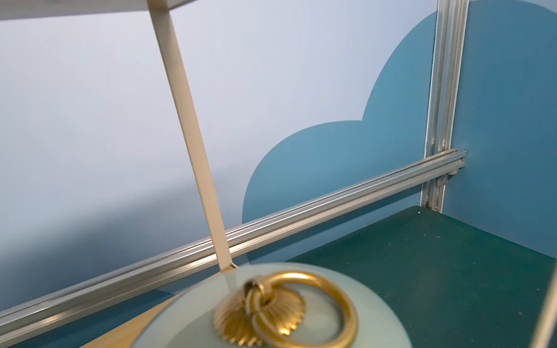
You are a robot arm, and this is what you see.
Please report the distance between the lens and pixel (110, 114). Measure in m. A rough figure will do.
0.40 m

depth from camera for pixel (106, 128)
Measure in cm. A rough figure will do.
40 cm

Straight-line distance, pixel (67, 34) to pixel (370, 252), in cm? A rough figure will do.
46 cm

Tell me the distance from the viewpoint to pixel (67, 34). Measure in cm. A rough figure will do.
37 cm

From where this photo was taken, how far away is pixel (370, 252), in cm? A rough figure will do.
51 cm

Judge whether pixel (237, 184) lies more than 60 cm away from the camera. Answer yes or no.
no

